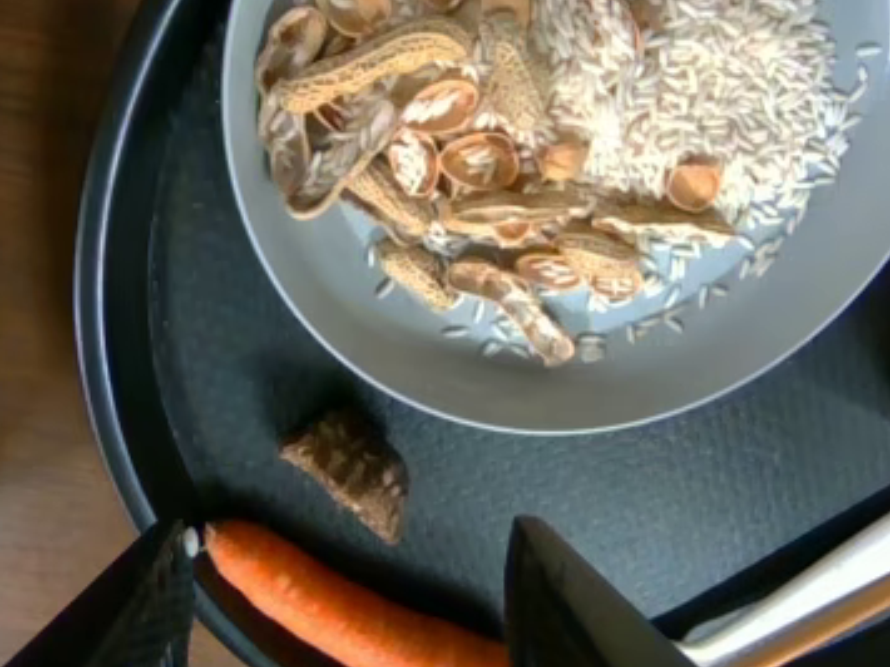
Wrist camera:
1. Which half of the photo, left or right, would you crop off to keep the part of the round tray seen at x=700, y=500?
left
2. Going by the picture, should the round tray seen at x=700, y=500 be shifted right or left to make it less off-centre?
left
